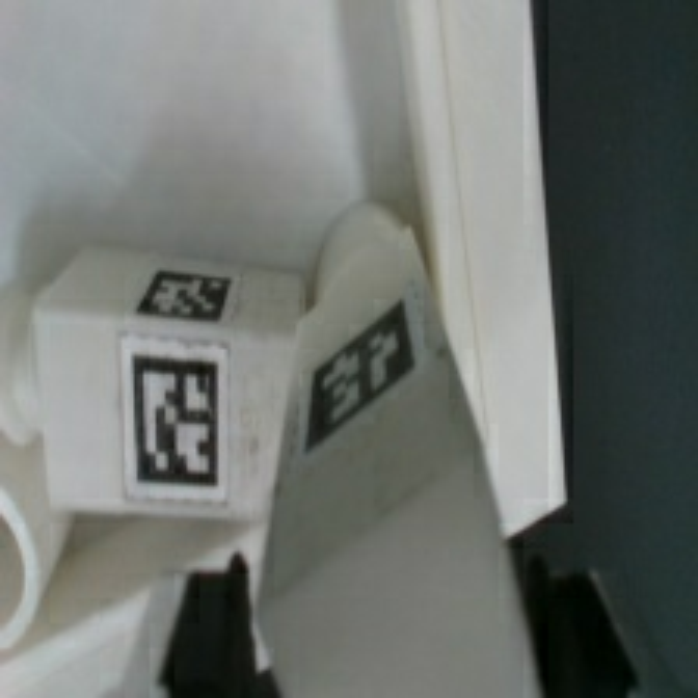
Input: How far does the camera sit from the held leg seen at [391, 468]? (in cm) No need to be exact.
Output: About 7 centimetres
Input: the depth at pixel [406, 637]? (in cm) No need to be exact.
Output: About 7 centimetres
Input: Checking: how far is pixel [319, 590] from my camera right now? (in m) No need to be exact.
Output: About 0.06 metres
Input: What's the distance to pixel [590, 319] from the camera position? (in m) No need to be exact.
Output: About 0.17 metres
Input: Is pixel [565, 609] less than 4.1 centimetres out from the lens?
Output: No
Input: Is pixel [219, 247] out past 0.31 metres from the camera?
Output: No
